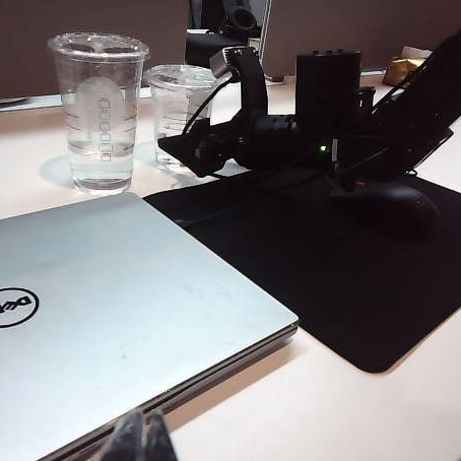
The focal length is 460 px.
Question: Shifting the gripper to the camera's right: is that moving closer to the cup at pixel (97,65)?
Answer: No

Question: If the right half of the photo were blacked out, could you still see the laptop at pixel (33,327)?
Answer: Yes

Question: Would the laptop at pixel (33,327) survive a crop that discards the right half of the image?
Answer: Yes

